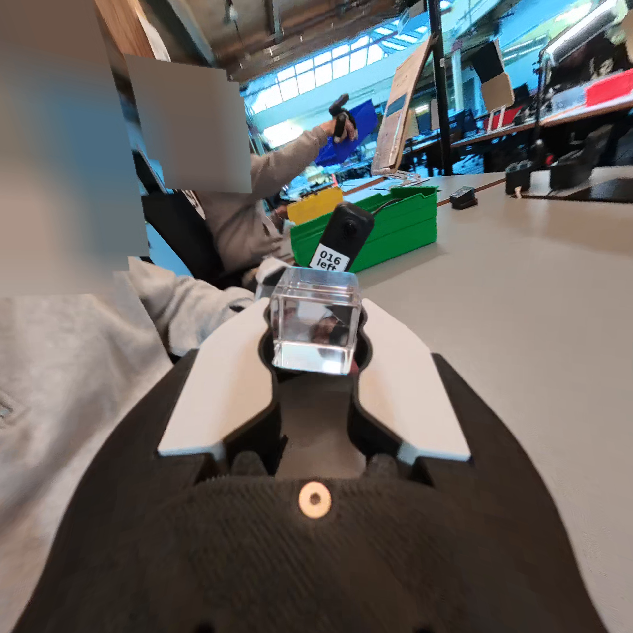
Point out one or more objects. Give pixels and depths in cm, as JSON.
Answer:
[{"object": "grey table", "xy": [513, 274], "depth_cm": 34.6}, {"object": "green plastic bin", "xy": [394, 233], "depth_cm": 50.8}]

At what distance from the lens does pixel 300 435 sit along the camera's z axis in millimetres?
244

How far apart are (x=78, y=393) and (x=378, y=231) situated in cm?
47.9

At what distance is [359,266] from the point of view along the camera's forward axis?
1.745 ft

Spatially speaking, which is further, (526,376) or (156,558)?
(526,376)

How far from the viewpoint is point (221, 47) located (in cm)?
482.1

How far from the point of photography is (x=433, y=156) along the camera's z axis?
3876 millimetres

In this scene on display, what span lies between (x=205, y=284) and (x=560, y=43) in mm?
2378

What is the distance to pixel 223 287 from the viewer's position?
1137mm

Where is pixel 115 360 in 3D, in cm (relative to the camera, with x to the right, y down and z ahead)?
(-21.4, 4.7, 28.2)

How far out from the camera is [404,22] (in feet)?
15.303

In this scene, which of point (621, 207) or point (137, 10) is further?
point (137, 10)

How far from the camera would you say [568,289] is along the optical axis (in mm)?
285

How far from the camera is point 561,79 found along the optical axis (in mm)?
2066

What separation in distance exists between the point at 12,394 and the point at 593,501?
38.1 cm

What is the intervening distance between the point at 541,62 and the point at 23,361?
2.602 metres

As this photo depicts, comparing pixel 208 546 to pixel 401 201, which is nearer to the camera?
pixel 208 546

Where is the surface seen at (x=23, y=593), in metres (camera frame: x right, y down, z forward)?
(-0.175, 0.165, 0.159)
